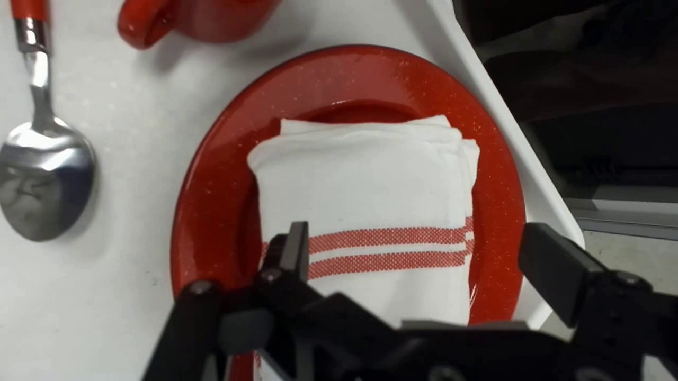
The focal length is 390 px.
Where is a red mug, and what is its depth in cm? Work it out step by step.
Location: (213, 20)
Opposite edges: (117, 24), (262, 24)
Apparent size = 262 - 117 = 145 px
True size ~ 7.5 cm
Distance = focal length * true size / apparent size = 390 * 7.5 / 145 = 20.2 cm
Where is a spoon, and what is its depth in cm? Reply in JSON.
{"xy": [48, 164], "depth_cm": 18.6}
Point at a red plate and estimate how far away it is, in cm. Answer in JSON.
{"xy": [351, 83], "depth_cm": 25.3}
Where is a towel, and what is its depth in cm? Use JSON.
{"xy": [373, 180], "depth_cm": 22.4}
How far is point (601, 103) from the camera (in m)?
0.94
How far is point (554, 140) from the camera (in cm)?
141.3
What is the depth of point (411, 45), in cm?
28.8
